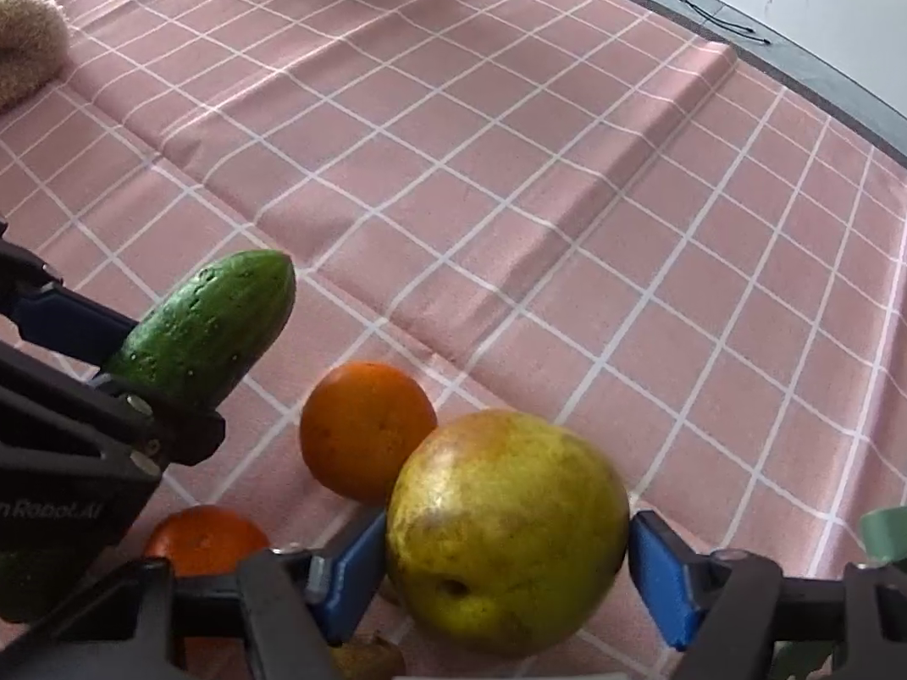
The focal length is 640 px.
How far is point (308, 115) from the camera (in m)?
0.287
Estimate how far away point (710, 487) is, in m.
0.227
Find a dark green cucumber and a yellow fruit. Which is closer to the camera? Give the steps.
Dark green cucumber: at (202, 339), depth ≈ 15.9 cm
Yellow fruit: at (508, 518), depth ≈ 11.4 cm
Depths: 11.4 < 15.9
Closer to the camera: yellow fruit
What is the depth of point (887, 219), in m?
0.338
